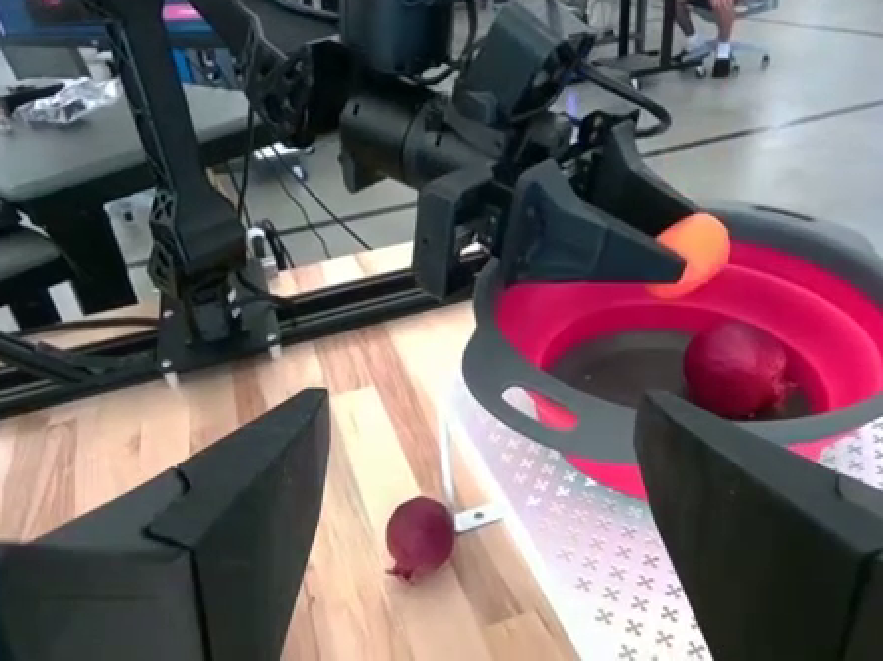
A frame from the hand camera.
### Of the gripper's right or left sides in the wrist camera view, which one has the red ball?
right

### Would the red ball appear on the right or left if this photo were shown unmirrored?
right

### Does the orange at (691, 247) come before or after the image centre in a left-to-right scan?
after

